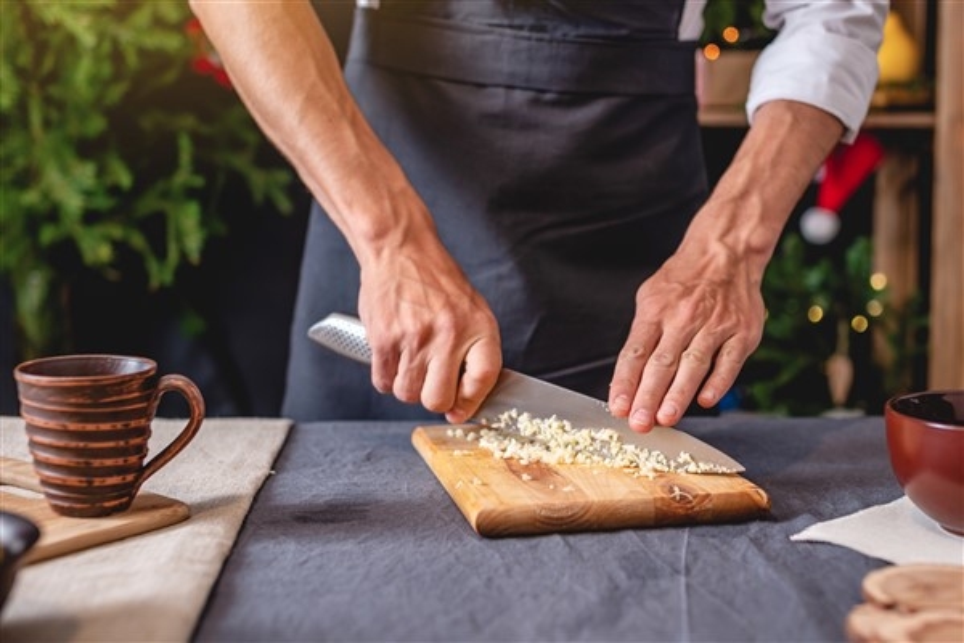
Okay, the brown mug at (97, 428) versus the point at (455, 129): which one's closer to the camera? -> the brown mug at (97, 428)
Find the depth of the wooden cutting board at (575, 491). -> ~1.16 m
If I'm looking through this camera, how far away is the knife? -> ~1.28 m
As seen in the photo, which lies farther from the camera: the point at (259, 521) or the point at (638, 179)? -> the point at (638, 179)
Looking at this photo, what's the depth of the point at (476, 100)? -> ~1.55 m
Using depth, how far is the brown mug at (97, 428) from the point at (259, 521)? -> ~0.12 m
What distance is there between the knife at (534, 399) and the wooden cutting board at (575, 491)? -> ~0.14 m
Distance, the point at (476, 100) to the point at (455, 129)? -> ~0.03 m
